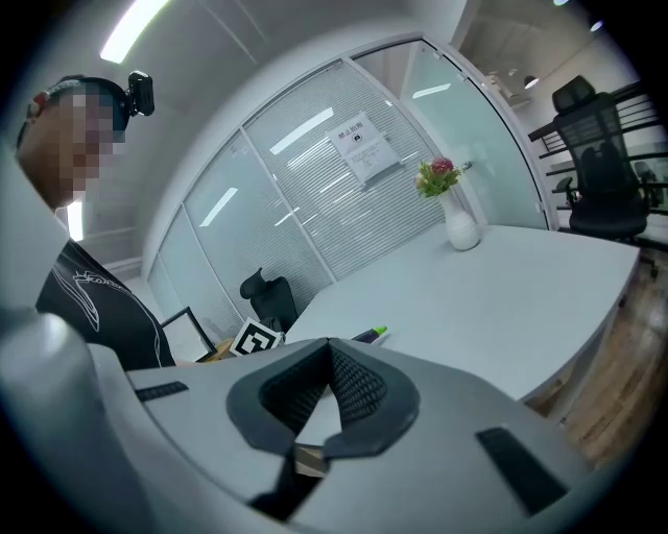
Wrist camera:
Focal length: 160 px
distance from camera to the point at [251, 160] in cm?
Close to 115.8 cm.

distance camera the eggplant at [370, 335]
(Unit: cm)
Close to 31.1 cm.

closer one? the point at [265, 147] / the point at [225, 335]
The point at [265, 147] is closest.

Between the point at [356, 117] and the point at [268, 147], how much farther out is the latter in cm?
The point at [268, 147] sits 18.1 cm further back.

Please report the distance between the lens and the point at [214, 256]. (Unit: cm)
It's about 145.6 cm away.

Quick one: depth of the point at [388, 129] in cm?
91.3 cm, roughly.

